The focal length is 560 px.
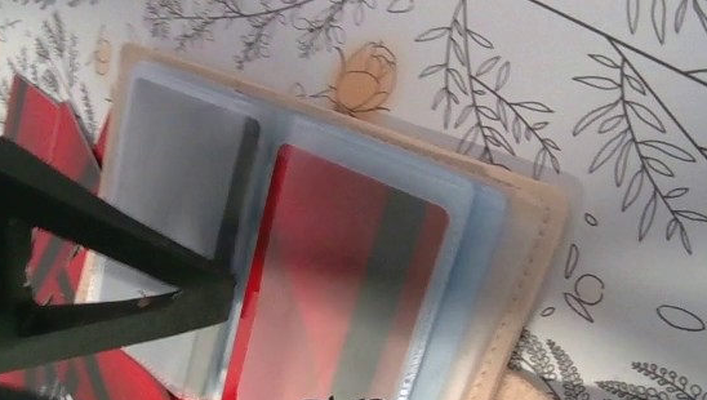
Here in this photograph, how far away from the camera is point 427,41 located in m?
0.13

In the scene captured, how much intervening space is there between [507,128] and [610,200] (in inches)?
1.03

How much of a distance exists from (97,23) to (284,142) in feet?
0.40

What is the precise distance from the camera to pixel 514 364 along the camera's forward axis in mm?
120

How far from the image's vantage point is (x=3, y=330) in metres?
0.14

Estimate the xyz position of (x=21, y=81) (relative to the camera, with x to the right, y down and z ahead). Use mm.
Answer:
(-158, -56, 261)

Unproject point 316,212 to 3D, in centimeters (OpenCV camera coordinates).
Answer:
(-1.0, 0.3, 14.3)

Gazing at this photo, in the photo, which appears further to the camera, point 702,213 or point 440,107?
point 440,107

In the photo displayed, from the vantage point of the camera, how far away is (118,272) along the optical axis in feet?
0.61

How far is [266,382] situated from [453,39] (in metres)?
0.10

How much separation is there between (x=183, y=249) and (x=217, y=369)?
4.3 centimetres

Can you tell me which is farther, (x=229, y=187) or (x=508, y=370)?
(x=229, y=187)

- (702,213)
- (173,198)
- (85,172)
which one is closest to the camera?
(702,213)

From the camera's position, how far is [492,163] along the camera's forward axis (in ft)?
0.41

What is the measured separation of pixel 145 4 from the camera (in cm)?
20.0

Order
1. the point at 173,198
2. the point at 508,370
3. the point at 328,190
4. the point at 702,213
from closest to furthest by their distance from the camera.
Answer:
the point at 702,213
the point at 508,370
the point at 328,190
the point at 173,198

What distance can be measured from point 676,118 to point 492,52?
0.129 feet

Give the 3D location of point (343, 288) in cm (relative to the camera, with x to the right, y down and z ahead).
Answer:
(-0.3, 2.2, 13.8)

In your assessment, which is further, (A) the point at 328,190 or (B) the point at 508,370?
(A) the point at 328,190

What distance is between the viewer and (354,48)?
0.478 ft

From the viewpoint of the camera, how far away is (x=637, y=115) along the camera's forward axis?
0.11 metres

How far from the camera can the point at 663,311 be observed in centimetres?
10.4

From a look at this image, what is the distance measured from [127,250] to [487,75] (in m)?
0.10
